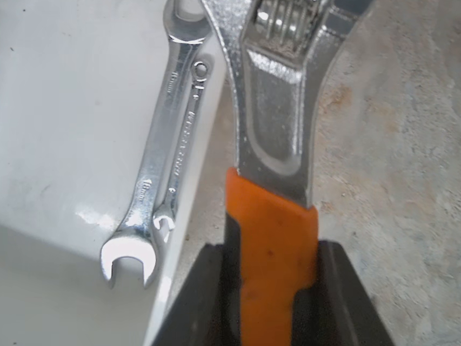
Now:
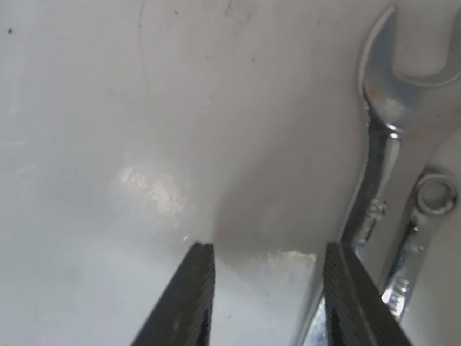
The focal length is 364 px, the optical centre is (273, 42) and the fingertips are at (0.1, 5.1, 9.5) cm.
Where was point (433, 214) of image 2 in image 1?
[202, 80]
